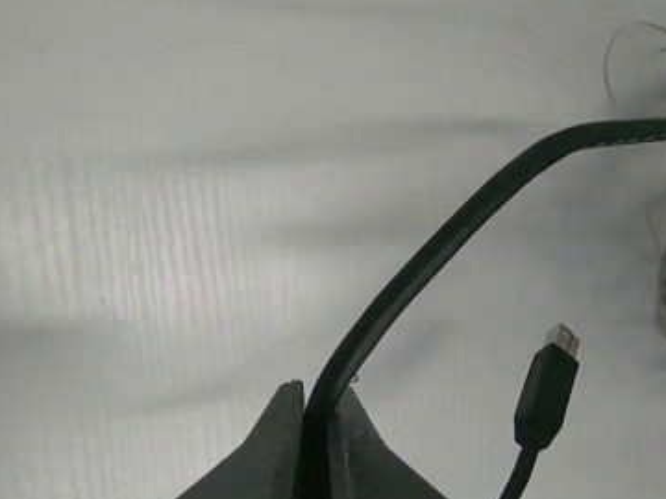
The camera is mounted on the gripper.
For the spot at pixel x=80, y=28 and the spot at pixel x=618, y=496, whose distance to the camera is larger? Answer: The spot at pixel x=618, y=496
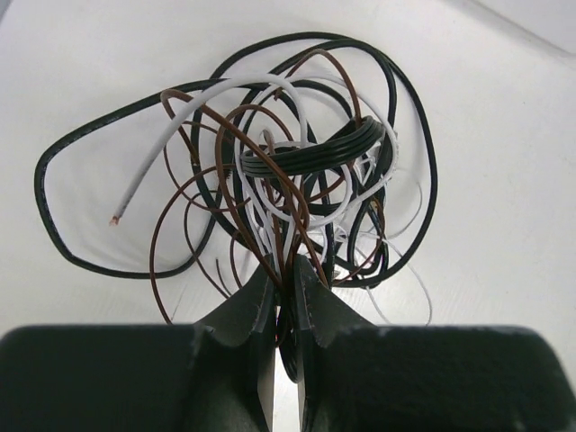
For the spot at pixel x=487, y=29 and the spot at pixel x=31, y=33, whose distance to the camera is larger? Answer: The spot at pixel x=487, y=29
